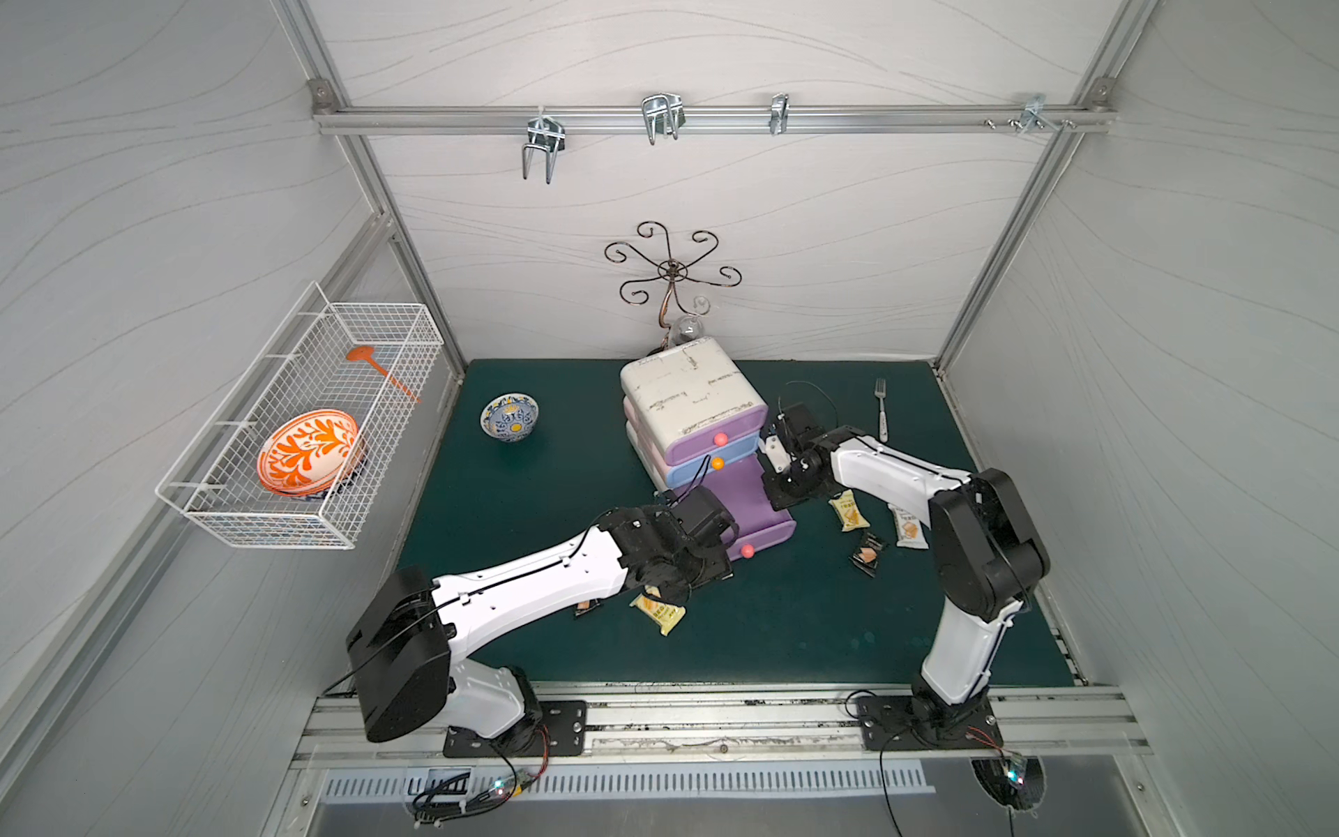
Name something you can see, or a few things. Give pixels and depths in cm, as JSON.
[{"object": "black cookie packet", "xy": [866, 557], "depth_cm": 90.9}, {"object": "brown wire mug tree", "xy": [676, 275], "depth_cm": 94.3}, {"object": "blue patterned bowl", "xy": [508, 417], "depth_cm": 110.3}, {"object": "orange spatula", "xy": [362, 352], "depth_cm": 79.4}, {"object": "orange patterned plate", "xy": [314, 451], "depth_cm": 65.2}, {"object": "white wire basket", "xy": [321, 412], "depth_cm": 64.0}]
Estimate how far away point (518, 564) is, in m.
0.487
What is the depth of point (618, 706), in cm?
77.7
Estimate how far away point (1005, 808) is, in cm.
69.2
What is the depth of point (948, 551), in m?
0.502
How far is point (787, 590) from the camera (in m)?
0.899
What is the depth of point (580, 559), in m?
0.514
